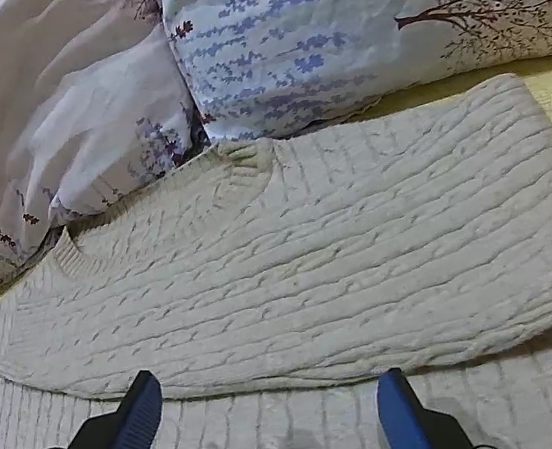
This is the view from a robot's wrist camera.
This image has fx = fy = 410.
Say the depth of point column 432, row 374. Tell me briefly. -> Looking through the camera, point column 432, row 374 is about 138 mm away.
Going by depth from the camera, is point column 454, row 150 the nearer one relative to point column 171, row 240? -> yes
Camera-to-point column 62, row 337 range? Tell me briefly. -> The camera is separated from point column 62, row 337 by 263 mm.
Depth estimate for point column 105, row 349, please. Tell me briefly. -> In camera coordinates, point column 105, row 349 has a depth of 232 mm.
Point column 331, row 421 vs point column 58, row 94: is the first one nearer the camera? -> yes
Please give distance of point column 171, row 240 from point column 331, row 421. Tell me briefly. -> Measured point to point, point column 171, row 240 and point column 331, row 421 are 171 mm apart.
